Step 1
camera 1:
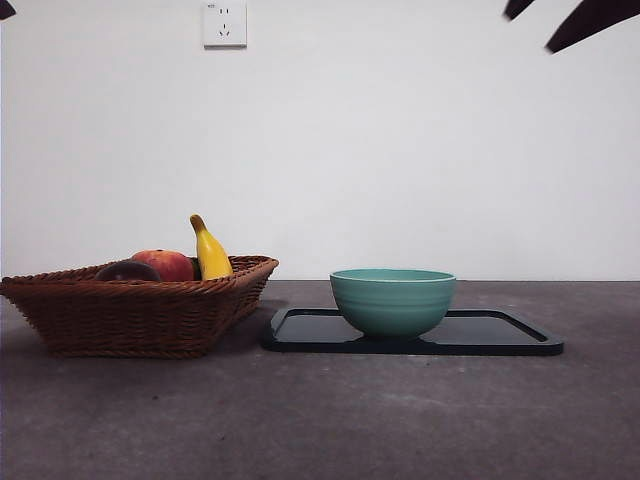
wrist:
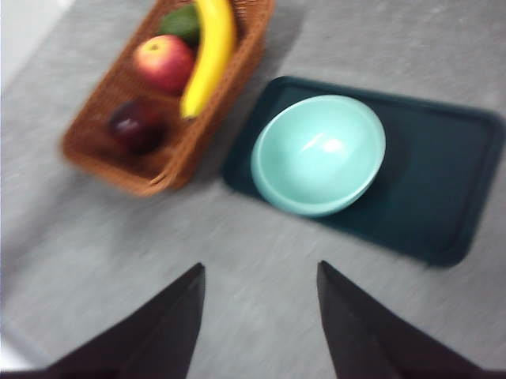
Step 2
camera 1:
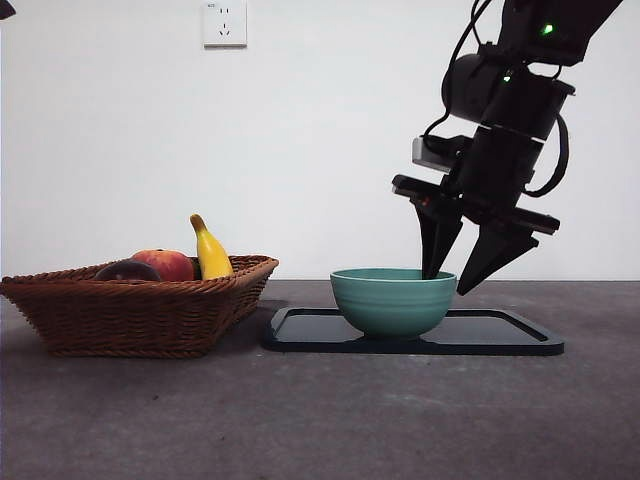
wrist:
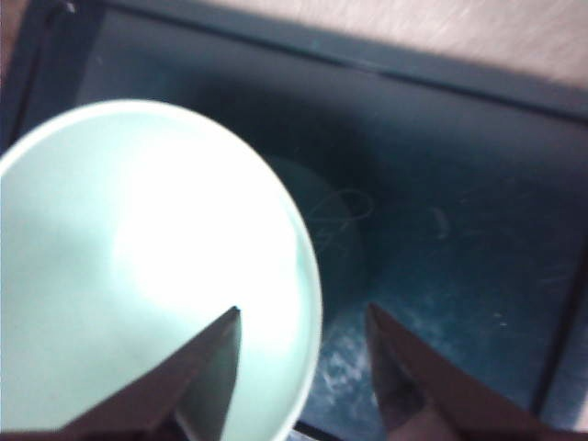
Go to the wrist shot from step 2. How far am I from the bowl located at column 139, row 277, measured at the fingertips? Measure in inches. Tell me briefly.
It's 3.4 inches.
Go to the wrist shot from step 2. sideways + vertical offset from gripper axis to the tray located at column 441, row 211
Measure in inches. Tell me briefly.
2.0 inches right and 0.8 inches up should do it.
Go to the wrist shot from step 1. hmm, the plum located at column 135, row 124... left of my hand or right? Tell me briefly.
I'm going with left.
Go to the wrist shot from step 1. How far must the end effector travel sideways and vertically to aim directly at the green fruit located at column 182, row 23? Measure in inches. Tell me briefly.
That's 4.0 inches left and 4.1 inches up.
